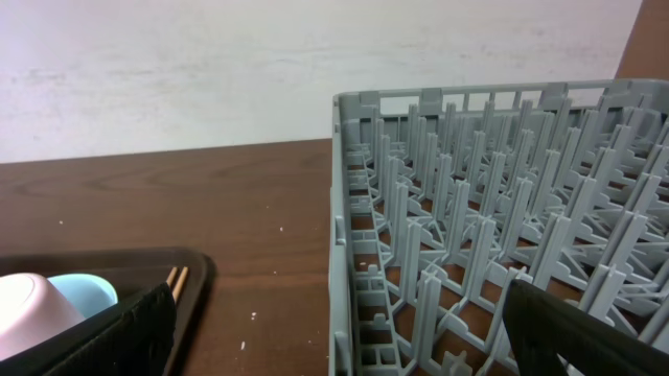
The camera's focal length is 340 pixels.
- Hey, is the light-blue cup within 43 cm of your fingertips right now? (Y/N)
- Y
